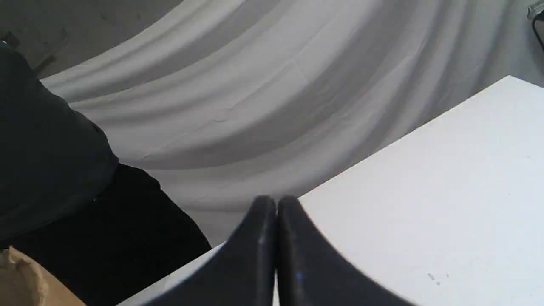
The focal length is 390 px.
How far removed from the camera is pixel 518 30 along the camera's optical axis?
117.3 centimetres

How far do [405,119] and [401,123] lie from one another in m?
0.02

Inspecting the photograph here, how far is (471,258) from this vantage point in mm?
384

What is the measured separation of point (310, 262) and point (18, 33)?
342.0cm

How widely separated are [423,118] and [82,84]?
1091 mm

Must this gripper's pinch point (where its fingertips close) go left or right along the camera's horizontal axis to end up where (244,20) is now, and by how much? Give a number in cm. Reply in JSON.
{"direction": "left", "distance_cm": 8.9}

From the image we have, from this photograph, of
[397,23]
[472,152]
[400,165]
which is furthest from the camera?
[397,23]

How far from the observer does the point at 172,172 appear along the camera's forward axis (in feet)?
4.48

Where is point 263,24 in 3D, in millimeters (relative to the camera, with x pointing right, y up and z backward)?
(-35, 308, -1122)

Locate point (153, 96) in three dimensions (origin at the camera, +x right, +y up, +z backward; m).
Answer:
(-0.394, 0.111, -1.250)

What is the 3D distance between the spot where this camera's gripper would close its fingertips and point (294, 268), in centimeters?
4.5

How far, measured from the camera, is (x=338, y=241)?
0.54 m

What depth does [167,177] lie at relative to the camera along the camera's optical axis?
4.510ft

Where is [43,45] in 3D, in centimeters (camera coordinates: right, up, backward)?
(-170.9, 62.9, -287.4)

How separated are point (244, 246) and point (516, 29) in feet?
4.43

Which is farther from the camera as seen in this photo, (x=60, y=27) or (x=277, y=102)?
(x=60, y=27)

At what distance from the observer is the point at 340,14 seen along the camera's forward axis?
108.5 centimetres

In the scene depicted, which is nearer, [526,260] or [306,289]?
[306,289]

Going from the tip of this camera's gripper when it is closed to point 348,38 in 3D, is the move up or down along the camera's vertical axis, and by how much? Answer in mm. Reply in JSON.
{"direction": "up", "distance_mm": 292}

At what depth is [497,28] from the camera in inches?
46.16

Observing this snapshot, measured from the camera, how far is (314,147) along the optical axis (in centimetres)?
127.7

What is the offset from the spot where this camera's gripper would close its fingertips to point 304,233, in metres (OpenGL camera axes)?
(0.007, 0.005, 0.030)

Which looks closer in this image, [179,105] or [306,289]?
[306,289]

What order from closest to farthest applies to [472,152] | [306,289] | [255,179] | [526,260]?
[306,289] → [526,260] → [472,152] → [255,179]

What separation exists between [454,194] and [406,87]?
2.503 feet

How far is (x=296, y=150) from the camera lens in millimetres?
1290

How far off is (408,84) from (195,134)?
69.3 cm
